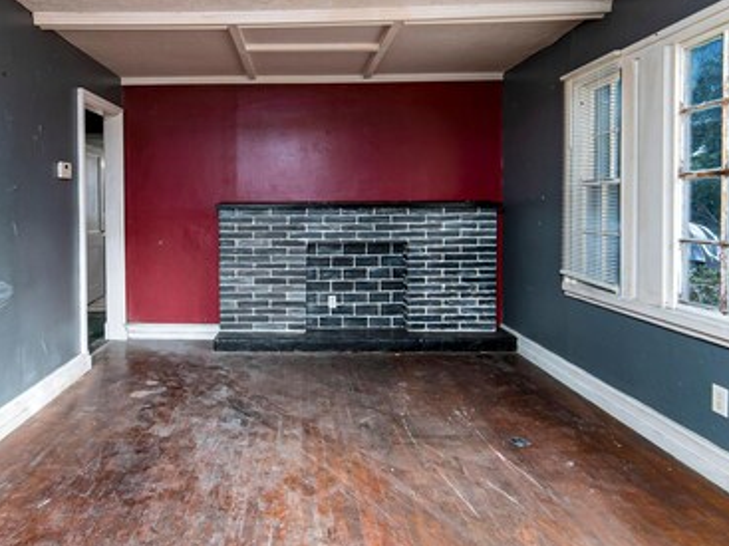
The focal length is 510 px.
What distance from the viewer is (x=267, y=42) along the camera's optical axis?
11.5ft

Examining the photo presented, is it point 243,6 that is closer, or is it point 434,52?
point 243,6

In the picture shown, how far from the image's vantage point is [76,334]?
360 cm

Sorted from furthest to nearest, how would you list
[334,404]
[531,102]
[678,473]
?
[531,102] > [334,404] > [678,473]

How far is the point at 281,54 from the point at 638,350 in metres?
3.05

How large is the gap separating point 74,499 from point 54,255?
1757mm

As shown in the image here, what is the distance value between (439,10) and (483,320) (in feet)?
8.98

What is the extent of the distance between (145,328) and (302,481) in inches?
112

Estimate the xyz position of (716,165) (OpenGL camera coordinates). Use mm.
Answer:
(1614, 529, -2661)

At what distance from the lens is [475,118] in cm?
485

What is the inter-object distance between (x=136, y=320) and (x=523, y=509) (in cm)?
363

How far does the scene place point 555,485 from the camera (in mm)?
2570

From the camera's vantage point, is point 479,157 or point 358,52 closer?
point 358,52

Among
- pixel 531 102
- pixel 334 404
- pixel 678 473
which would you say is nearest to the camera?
pixel 678 473

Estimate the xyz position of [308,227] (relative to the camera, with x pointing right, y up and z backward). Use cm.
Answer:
(-53, 43, -458)

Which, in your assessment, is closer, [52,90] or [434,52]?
[52,90]

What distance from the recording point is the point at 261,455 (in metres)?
2.64

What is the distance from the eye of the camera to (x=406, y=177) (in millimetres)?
4843

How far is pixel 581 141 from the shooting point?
12.2 feet

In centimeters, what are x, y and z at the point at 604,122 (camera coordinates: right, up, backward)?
(150, 99, -349)

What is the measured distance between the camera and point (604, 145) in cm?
350

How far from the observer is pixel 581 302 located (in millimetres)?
3744

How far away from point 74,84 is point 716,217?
13.2 ft
